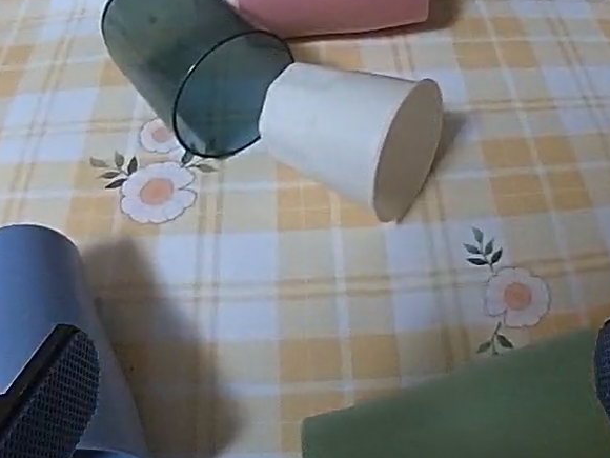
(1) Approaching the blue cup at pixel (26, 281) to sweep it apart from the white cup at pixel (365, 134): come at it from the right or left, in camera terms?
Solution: Right
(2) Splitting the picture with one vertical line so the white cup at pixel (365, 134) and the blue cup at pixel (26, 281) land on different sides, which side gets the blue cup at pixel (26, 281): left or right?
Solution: Left
